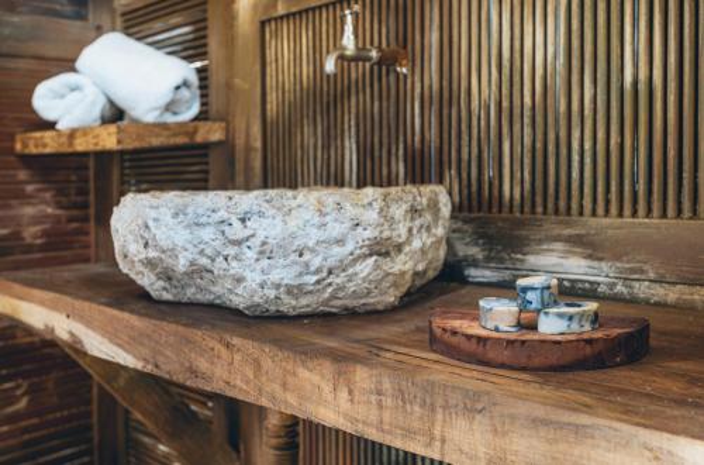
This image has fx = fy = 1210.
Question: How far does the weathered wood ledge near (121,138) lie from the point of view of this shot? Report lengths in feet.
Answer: Approx. 7.1 feet.

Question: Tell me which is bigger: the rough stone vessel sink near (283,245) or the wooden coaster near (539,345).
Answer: The rough stone vessel sink.

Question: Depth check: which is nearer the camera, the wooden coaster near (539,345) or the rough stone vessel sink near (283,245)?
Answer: The wooden coaster.

